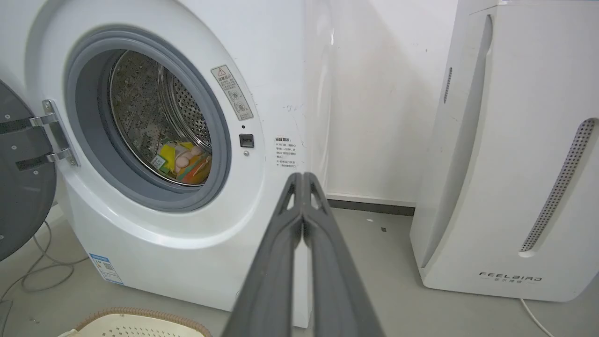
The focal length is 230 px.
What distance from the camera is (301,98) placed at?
0.300 metres

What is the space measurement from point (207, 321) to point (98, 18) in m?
0.668

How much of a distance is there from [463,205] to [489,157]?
116 millimetres

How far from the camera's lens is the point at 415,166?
826 millimetres

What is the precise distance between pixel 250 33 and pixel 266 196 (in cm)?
23.5

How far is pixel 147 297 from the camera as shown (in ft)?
2.082

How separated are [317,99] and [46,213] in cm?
61.8

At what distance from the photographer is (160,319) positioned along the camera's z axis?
442mm

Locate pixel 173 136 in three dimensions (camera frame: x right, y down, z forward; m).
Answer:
(-0.386, -0.091, 0.702)

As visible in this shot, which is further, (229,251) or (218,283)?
(218,283)

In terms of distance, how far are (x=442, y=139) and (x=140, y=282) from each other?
860mm

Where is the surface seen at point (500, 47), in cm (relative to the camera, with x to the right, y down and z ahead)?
(32.9, -19.3, 36.2)

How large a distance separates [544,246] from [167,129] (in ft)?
3.276

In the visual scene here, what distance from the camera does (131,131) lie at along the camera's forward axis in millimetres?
571

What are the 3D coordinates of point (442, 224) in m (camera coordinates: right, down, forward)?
(0.353, 0.144, 0.563)

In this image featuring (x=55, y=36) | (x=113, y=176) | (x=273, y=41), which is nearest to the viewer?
(x=273, y=41)

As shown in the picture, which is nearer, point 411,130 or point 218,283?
point 218,283

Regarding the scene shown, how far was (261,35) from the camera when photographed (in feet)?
0.911

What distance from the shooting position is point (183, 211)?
1.541ft

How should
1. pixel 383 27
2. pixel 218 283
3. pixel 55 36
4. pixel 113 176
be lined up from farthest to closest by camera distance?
pixel 383 27
pixel 218 283
pixel 113 176
pixel 55 36

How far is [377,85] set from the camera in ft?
2.448

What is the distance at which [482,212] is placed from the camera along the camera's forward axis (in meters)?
0.479

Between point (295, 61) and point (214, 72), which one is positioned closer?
point (295, 61)
